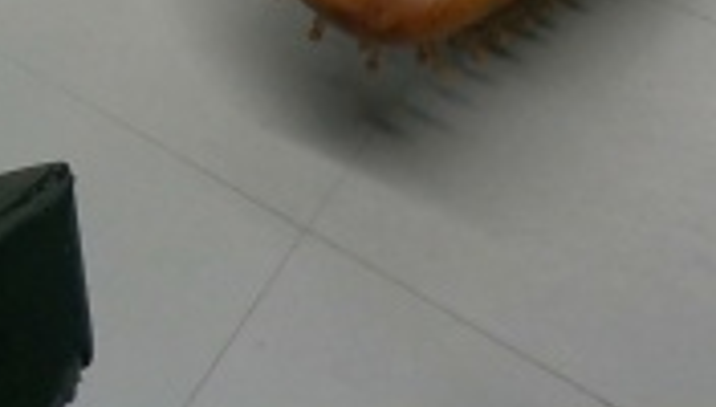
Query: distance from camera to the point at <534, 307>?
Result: 7.6in
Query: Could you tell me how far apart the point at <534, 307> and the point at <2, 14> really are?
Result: 6.7in
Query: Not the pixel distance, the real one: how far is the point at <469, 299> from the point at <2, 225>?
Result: 5.1in
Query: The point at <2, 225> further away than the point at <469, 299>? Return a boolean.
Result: False
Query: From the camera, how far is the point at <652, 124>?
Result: 7.9in
